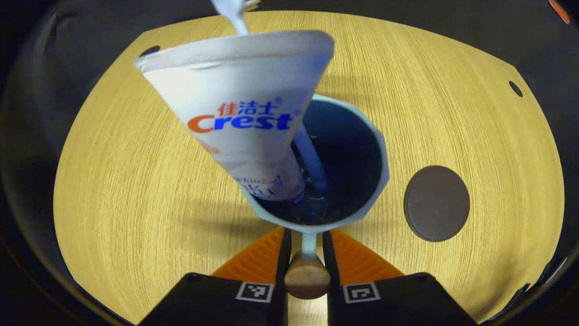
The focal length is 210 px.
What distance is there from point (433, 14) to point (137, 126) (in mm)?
612

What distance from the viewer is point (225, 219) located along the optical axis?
19.4 centimetres

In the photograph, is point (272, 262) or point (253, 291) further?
point (272, 262)

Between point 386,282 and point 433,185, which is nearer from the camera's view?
point 386,282

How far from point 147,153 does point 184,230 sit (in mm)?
128

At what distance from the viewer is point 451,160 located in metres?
0.201

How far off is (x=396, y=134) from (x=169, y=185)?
276 millimetres

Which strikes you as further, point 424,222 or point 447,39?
point 447,39

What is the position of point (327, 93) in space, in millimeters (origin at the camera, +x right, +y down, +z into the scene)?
(49, -102, 245)

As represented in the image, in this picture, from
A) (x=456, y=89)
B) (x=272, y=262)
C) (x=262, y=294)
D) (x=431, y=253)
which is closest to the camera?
(x=262, y=294)

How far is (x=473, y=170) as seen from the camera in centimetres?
19.3

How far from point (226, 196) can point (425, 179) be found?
0.716 ft

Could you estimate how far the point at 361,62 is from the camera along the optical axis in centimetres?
26.2

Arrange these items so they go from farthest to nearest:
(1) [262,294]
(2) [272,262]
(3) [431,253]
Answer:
(3) [431,253] → (2) [272,262] → (1) [262,294]

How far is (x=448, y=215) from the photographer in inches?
6.95

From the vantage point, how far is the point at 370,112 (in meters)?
0.231

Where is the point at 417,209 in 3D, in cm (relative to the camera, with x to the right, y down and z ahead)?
(13.5, 6.0, 18.3)

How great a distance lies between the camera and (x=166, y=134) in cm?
23.4

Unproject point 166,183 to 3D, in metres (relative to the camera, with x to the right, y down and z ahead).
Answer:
(-0.146, 0.030, 0.212)

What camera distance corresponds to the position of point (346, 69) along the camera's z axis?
0.846 ft

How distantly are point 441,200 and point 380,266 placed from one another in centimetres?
15.7

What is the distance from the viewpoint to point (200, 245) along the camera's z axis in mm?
186

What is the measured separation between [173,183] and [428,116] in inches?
13.17
